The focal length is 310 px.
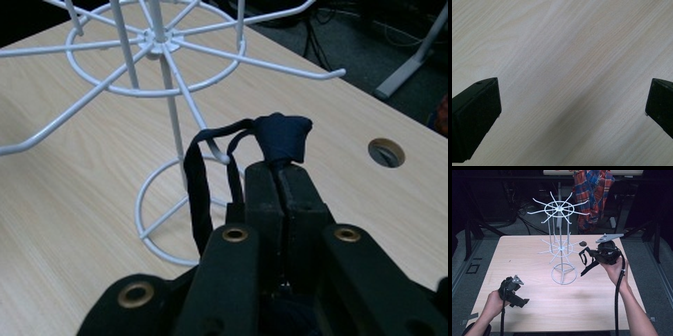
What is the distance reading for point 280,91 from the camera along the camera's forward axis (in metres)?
0.451

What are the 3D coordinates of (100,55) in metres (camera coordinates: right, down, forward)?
(-0.194, -0.177, 0.492)

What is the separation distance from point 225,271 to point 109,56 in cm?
50.3

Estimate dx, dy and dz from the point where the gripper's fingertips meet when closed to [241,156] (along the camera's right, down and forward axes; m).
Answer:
(0.006, -0.021, 0.274)

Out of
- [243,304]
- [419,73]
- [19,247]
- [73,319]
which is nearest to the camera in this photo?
[243,304]

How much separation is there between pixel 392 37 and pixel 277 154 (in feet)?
6.872

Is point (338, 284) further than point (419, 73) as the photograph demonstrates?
No

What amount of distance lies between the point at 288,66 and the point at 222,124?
16.6 cm

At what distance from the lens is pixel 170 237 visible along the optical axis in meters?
0.325

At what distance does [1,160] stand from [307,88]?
1.356 ft

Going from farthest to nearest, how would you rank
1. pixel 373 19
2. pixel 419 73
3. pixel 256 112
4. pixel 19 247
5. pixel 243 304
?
pixel 373 19 → pixel 419 73 → pixel 256 112 → pixel 19 247 → pixel 243 304

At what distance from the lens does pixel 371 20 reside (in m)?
1.867

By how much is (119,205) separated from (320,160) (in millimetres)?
246

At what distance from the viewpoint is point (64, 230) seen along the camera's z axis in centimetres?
33.0

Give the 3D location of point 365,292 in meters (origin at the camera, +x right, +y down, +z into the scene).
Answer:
(0.026, 0.022, 0.053)

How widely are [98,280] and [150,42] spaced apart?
23.2 centimetres

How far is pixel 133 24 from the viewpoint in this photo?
1.761 ft

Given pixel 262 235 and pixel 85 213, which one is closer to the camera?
pixel 262 235

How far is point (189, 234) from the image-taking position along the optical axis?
32.7cm

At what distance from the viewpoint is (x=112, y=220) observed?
0.336 m

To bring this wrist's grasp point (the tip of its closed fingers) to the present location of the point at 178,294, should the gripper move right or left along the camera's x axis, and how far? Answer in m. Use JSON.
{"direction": "left", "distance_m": 0.027}

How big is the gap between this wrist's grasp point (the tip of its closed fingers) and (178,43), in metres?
0.116

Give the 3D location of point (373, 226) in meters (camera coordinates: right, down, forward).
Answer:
(0.168, 0.066, 0.331)

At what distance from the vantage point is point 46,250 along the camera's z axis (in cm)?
31.9

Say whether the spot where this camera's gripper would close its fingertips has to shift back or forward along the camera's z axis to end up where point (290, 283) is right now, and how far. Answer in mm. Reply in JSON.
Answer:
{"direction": "back", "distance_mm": 29}

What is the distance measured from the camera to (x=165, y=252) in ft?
1.037

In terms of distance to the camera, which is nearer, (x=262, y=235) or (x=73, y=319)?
(x=262, y=235)
